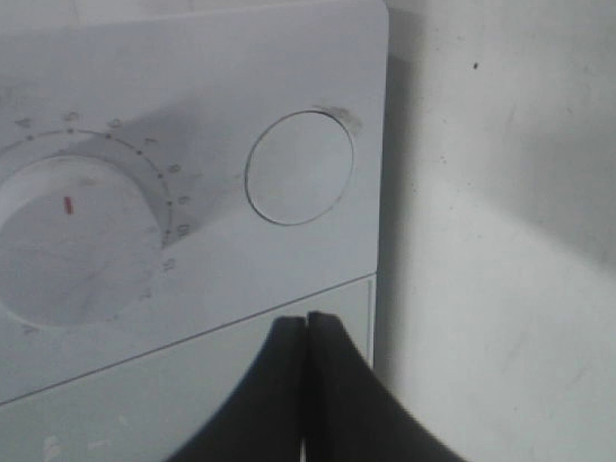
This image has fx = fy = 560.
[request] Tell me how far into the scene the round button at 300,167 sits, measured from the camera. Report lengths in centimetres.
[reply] Roughly 16.3cm.
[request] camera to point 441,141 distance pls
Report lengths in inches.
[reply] The depth is 6.9in.
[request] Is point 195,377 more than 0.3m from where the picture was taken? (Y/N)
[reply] N.
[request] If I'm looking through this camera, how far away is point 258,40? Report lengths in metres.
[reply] Point 258,40 sits about 0.141m away.
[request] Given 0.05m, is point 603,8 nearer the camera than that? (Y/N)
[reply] N.
